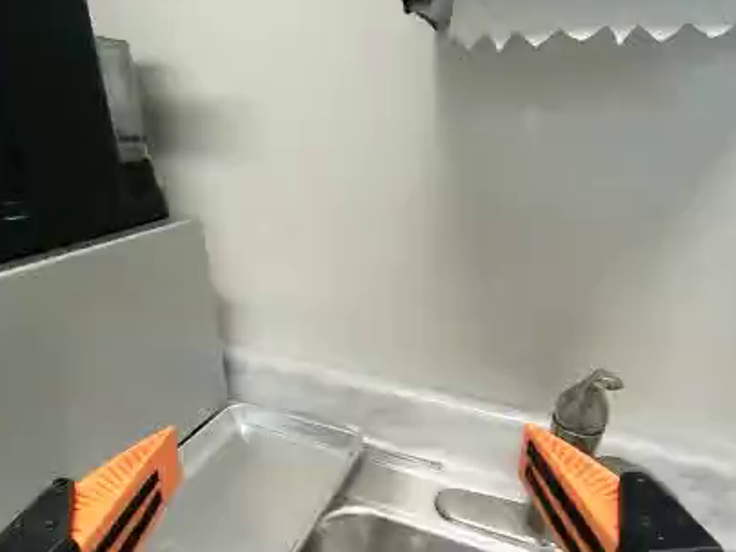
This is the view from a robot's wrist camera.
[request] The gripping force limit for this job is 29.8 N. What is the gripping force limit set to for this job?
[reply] The gripping force limit is set to 29.8 N.
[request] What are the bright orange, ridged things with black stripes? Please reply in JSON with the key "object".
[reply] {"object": "gripper fingers"}
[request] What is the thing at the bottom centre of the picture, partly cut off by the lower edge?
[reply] It is the basin of a metal sink.
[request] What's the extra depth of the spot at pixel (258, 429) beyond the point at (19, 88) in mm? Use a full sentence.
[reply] The depth of the spot at pixel (258, 429) exceeds that of the point at (19, 88) by 266mm.
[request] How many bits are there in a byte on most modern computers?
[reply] Eight bits
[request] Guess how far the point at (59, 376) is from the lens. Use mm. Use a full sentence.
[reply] The distance from the camera to the point at (59, 376) comes out to 388mm.
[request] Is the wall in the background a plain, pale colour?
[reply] Yes, it is.
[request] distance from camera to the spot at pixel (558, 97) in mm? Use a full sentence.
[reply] Looking through the camera, the spot at pixel (558, 97) is about 460mm away.
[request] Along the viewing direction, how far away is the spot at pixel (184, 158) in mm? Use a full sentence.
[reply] In camera coordinates, the spot at pixel (184, 158) has a depth of 636mm.
